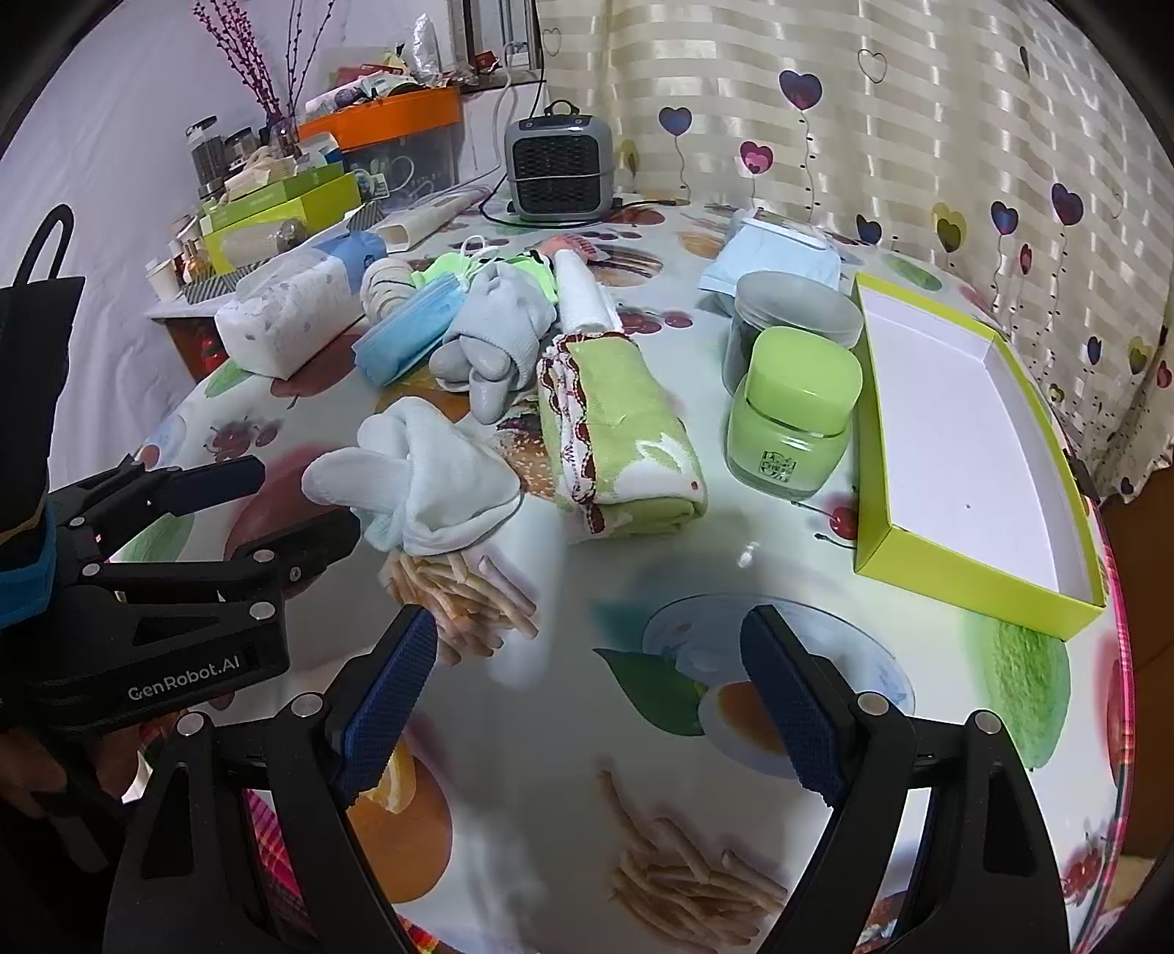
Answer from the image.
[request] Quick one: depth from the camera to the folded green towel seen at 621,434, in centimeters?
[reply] 17.8 centimeters
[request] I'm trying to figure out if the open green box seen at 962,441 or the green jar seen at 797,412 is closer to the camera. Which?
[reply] the green jar
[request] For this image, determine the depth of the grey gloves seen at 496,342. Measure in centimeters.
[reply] 21.6 centimeters
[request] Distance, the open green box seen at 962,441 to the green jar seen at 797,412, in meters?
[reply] 0.167 meters
